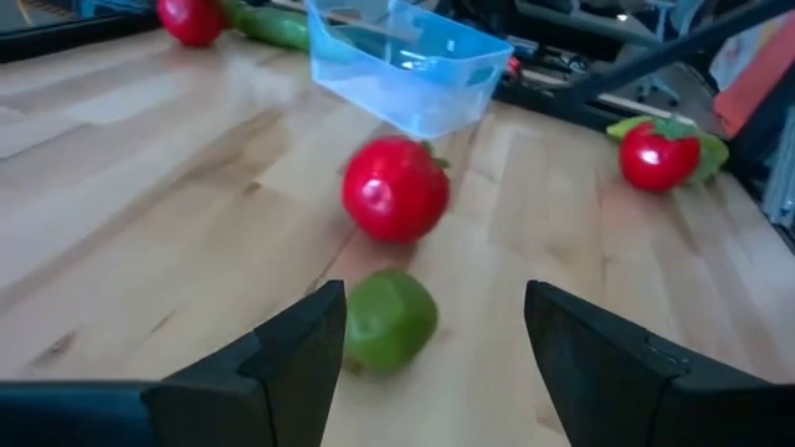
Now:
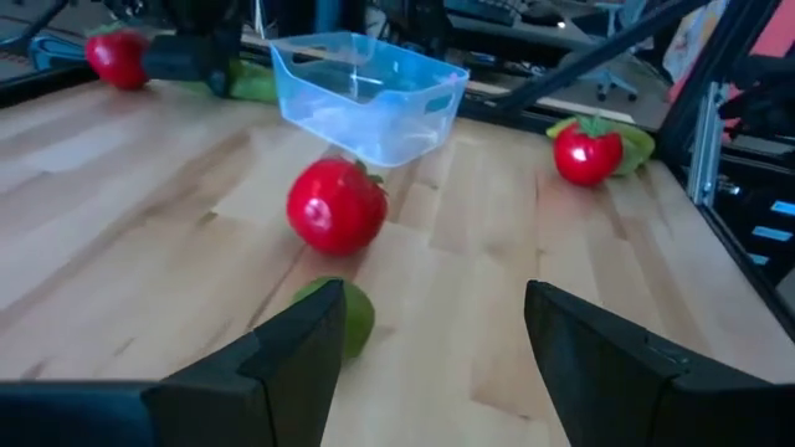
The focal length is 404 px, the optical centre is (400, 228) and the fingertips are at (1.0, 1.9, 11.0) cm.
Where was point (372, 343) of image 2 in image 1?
[431, 345]
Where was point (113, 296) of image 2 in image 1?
[151, 265]
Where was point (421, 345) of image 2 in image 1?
[482, 353]
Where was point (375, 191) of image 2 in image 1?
[440, 177]
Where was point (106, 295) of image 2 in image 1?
[143, 264]
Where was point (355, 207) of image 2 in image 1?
[418, 193]
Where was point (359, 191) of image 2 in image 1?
[424, 176]
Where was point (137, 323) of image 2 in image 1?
[175, 298]
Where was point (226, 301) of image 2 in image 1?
[270, 283]
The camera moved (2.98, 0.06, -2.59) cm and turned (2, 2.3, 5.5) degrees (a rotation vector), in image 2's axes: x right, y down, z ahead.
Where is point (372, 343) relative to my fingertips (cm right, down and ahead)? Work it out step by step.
In image 1: (431, 345)
Lens distortion: small
With the camera's turn undone = (431, 345) rotated by (-2, -2.3, -5.5) degrees = (427, 357)
Shift in x = 427 − 372 = 55 px
Pixels from centre = 427 − 400 = 27 px
Depth = (focal length × move right − pixels from centre × move ahead) ÷ shift = (404 × 2.98 − 27 × (-2.59)) ÷ 55 = (1203.92 − (-69.93)) ÷ 55 = 1273.85 ÷ 55 = 23.2 cm
Right of the camera = (x − centre x) × depth ÷ focal length = (372 − 400) × 23.2 ÷ 404 = -1.6 cm
Down from the camera = (y − centre y) × depth ÷ focal length = (343 − 228) × 23.2 ÷ 404 = 6.6 cm
From the fingertips = (right, down, depth) − fingertips = (-1.6, 6.6, 23.2) − (1.0, 1.9, 11.0) = (-2.6, 4.7, 12.2) cm
Is that point where the fingertips would close? no
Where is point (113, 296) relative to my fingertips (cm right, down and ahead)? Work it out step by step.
In image 1: (151, 265)
Lens distortion: small, but the point shifts too little to triangulate reliably
Depth by eye ≈ 24.1 cm
Right of the camera ≈ -17.4 cm
Down from the camera ≈ 4.1 cm
From the fingertips = (right, down, depth) − fingertips = (-17.4, 4.1, 24.1) − (1.0, 1.9, 11.0) = (-18.4, 2.2, 13.1) cm
Is that point where the fingertips would close? no
